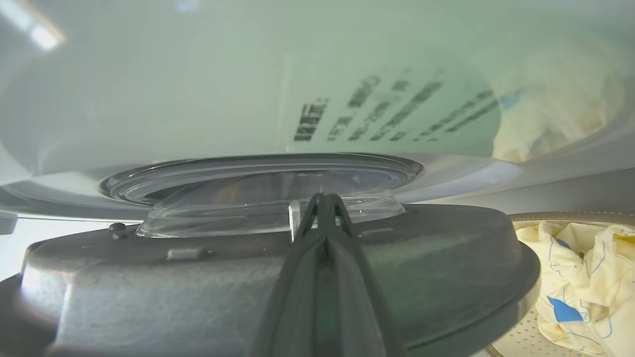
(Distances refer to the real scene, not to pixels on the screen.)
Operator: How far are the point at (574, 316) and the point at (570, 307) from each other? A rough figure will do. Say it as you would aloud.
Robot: thirteen millimetres
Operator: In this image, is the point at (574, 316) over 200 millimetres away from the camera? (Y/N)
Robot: Y
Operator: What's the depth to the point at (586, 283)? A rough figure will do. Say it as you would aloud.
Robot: two hundred seventy-five millimetres
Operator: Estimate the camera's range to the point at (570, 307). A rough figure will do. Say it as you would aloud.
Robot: two hundred ninety-eight millimetres
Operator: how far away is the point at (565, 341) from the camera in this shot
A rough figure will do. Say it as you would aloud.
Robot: three hundred twenty millimetres
